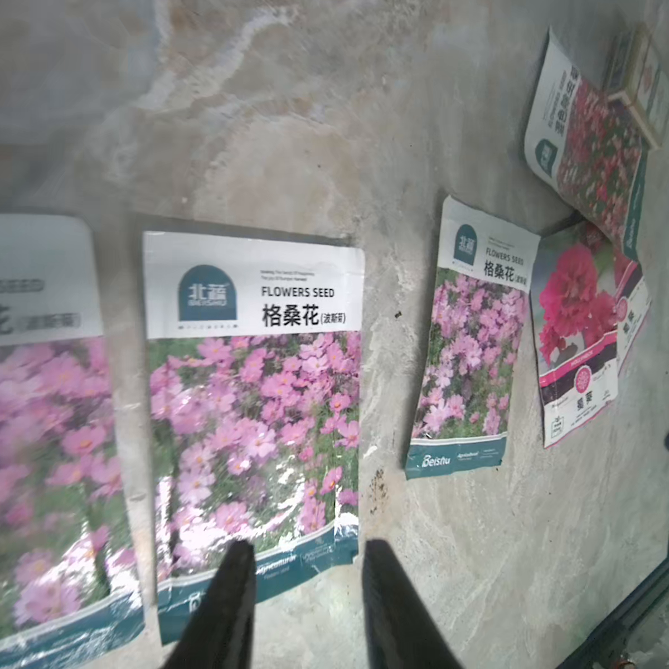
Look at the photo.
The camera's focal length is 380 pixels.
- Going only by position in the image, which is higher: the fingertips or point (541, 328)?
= point (541, 328)
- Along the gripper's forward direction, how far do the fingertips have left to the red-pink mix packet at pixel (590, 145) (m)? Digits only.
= 0.285
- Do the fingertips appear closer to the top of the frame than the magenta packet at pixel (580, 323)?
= no
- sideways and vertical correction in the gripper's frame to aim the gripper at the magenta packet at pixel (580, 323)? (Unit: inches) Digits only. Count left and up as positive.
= [-9.6, -2.0]
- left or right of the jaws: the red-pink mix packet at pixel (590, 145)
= right
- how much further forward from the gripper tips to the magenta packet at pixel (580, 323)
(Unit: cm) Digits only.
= 24.5
